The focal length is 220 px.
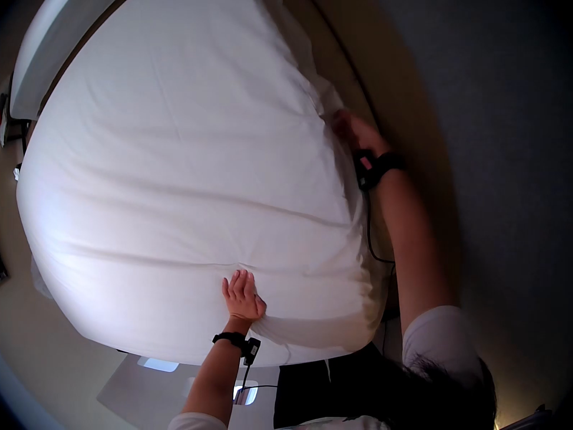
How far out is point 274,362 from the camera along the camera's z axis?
0.526m

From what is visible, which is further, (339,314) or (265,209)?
(339,314)

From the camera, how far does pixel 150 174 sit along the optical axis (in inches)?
15.88

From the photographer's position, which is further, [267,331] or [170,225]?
[267,331]

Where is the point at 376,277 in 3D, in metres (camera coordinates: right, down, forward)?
(0.222, 0.154, 0.493)

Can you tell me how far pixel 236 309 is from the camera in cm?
49.0

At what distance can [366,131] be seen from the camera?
38.2 cm

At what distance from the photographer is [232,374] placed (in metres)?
0.350

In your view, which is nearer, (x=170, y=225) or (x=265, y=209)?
(x=265, y=209)

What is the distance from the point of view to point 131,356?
143.4 centimetres

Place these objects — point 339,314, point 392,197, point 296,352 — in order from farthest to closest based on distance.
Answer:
point 296,352 → point 339,314 → point 392,197

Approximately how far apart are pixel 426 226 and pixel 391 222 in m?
0.061

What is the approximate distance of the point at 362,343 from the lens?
0.461 m

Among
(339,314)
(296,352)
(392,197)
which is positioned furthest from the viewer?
(296,352)

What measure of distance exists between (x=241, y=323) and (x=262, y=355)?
15.1cm

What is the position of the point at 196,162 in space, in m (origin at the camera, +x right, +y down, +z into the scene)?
(-0.168, -0.099, 0.381)

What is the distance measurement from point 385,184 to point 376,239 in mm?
131

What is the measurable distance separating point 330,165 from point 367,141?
0.109 m

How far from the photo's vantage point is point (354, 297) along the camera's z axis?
422 mm

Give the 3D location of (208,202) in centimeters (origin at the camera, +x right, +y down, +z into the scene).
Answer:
(-15.0, -2.4, 40.5)

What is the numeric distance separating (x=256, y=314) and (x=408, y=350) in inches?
14.53

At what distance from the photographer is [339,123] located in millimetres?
426

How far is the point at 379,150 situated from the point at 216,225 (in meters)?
0.345
